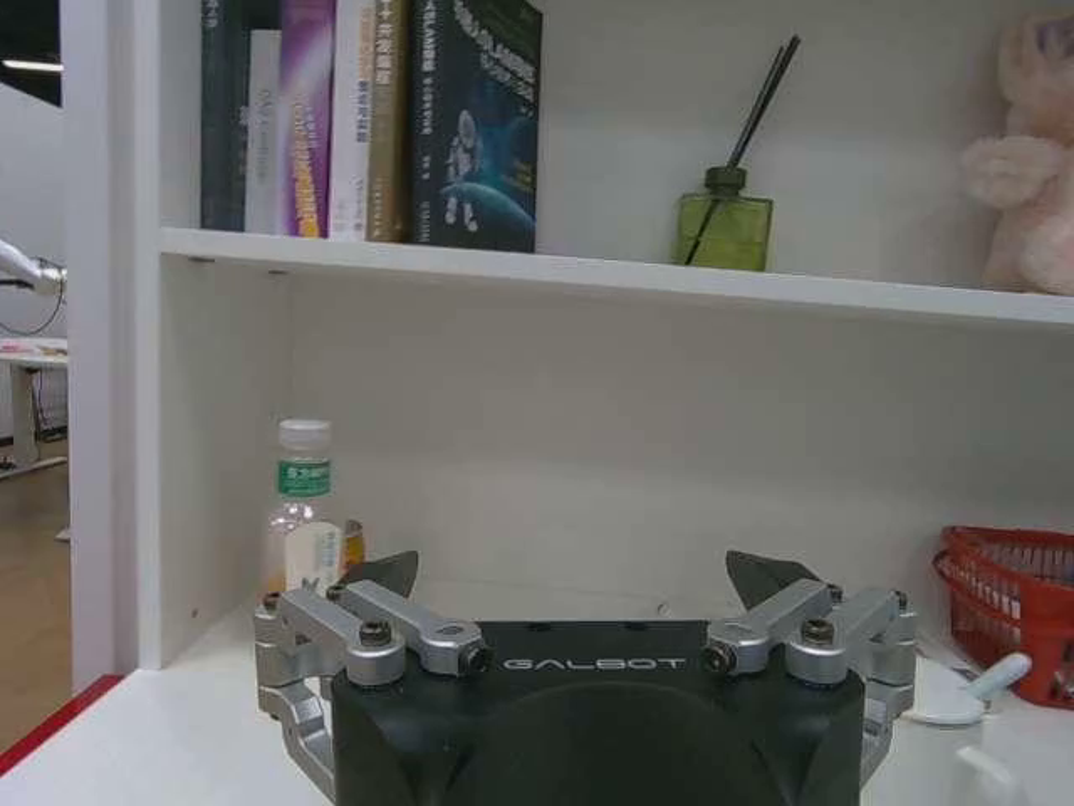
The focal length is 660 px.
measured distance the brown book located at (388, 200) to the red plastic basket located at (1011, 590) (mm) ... 626
